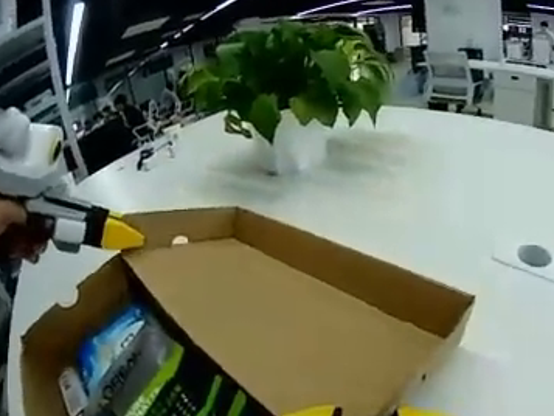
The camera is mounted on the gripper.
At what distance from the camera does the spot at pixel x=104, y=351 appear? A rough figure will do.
28 cm

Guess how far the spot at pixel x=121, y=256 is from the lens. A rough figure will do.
31 cm

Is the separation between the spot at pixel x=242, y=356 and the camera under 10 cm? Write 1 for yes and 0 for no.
0

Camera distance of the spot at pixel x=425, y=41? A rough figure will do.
459 cm

